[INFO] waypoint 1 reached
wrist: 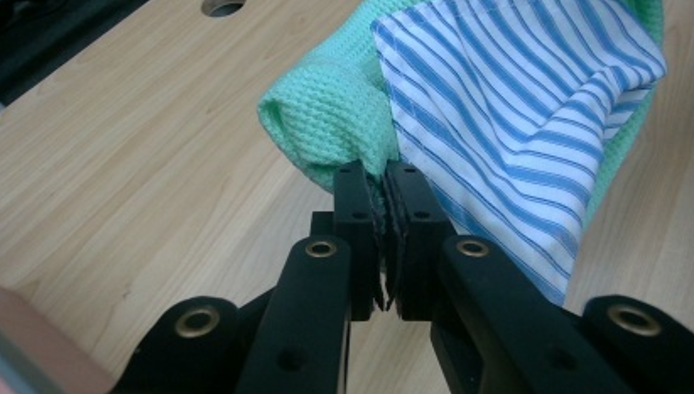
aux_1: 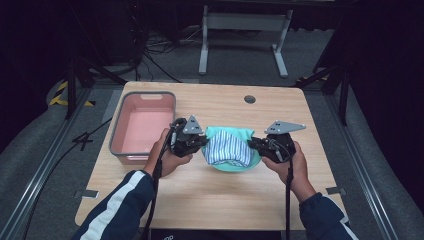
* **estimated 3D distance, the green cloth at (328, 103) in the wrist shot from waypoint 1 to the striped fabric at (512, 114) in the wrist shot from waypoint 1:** 0.072 m
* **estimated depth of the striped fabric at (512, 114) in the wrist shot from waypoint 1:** 0.133 m
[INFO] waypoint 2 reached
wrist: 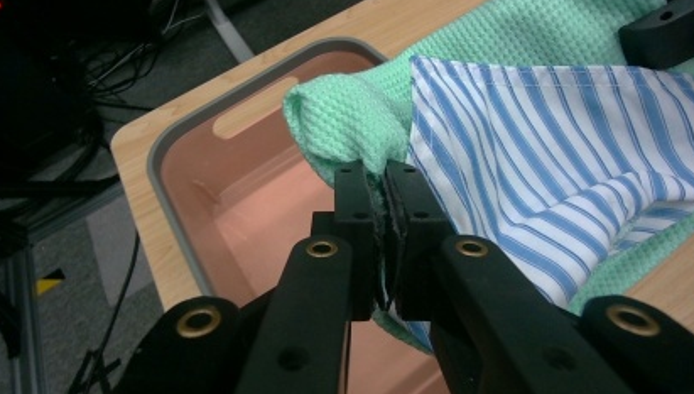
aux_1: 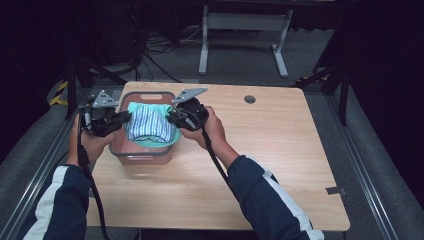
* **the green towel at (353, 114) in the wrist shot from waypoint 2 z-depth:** 0.107 m
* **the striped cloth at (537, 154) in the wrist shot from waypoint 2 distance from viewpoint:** 0.130 m
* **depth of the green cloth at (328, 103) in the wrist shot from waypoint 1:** 0.103 m
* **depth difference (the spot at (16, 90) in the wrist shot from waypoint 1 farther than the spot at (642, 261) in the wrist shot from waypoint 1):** 1.170 m
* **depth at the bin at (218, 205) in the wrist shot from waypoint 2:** 0.338 m
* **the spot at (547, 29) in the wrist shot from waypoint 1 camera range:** 0.149 m
